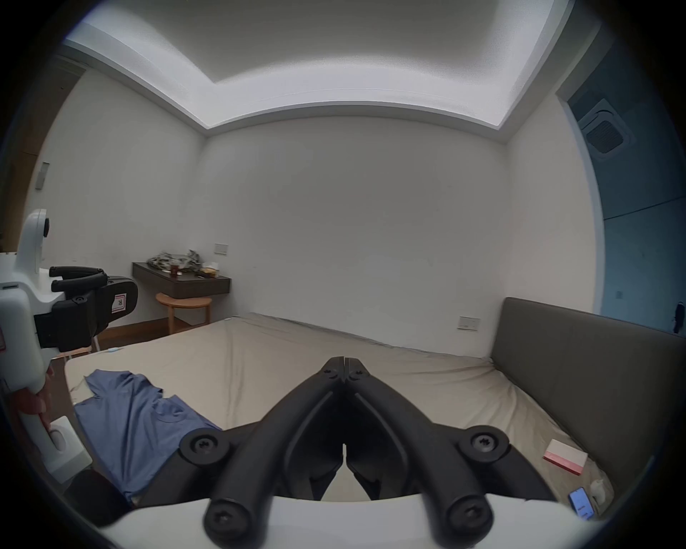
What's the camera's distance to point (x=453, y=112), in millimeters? around 1161mm
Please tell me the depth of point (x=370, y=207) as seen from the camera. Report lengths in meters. around 1.448m
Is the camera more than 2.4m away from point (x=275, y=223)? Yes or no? no
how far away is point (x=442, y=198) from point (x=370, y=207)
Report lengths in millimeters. around 561mm
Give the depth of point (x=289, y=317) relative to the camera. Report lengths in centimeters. around 158.4cm
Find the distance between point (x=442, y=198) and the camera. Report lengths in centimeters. around 134.3cm
